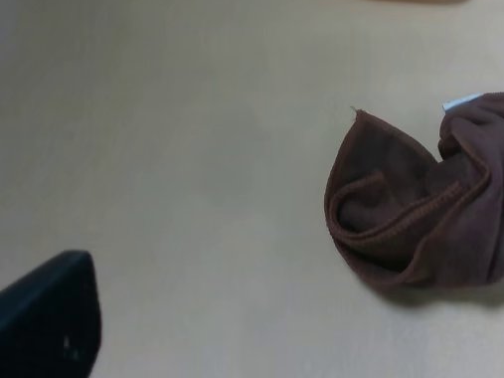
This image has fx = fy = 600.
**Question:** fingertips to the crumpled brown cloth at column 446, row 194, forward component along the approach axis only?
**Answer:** Still 18.6 cm.

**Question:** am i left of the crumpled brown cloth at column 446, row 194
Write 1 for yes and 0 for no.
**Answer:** 1

